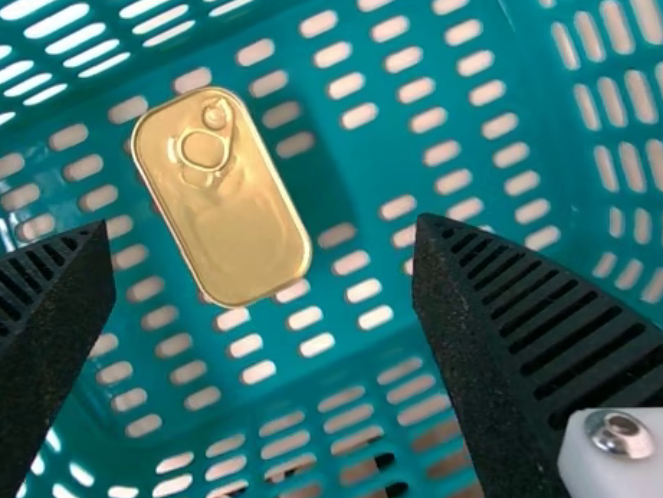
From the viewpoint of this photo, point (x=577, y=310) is 3.8 inches away.
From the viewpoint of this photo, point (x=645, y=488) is 2.5 inches away.
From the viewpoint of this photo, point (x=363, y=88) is 9.2 inches away.
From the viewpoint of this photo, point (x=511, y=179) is 9.9 inches away.
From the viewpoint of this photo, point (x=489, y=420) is 3.6 inches away.
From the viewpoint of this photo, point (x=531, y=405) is 3.2 inches away.
